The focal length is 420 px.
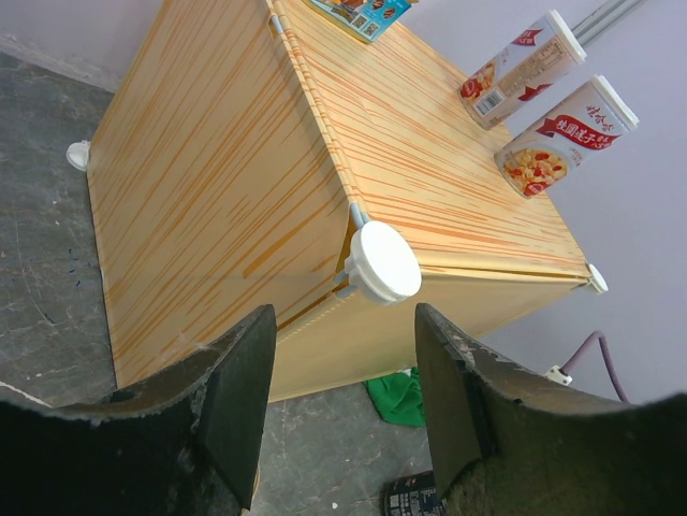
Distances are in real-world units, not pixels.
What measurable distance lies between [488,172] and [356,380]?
1.003ft

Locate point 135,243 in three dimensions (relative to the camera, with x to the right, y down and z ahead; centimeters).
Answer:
(-18.2, -1.2, 35.4)

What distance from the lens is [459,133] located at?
40.9 cm

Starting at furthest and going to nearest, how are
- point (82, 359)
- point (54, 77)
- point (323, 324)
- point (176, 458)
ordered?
1. point (54, 77)
2. point (82, 359)
3. point (323, 324)
4. point (176, 458)

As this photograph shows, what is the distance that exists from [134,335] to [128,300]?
0.108 feet

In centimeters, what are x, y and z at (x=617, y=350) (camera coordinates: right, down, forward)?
(47.0, 16.5, 72.9)

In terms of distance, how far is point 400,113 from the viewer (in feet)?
1.025

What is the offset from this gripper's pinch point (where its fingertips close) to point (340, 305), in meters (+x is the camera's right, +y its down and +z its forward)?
(-0.002, 0.005, 0.058)

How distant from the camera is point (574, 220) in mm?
786

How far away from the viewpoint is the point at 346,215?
19.1 centimetres

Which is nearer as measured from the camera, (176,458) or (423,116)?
(176,458)

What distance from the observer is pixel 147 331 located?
13.01 inches

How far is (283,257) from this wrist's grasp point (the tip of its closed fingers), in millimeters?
80

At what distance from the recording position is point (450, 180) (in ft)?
1.032

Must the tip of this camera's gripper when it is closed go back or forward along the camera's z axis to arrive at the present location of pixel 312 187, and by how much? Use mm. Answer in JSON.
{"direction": "forward", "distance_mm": 57}

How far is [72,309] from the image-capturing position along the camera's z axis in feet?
1.227

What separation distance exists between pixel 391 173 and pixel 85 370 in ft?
1.023

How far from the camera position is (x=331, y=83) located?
245 mm

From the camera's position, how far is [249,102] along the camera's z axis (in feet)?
0.813

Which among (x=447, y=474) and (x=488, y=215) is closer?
(x=447, y=474)

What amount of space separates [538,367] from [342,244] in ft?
2.470

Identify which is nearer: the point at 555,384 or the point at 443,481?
the point at 555,384

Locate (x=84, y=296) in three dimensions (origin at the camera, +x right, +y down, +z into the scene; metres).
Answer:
(-0.248, 0.036, 0.387)

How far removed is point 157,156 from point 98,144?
15.6cm

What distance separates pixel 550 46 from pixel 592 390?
605 millimetres

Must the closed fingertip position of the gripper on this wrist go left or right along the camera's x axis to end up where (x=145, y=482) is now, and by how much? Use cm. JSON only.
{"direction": "left", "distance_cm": 2.6}

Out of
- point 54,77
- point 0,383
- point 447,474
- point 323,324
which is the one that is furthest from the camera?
point 54,77
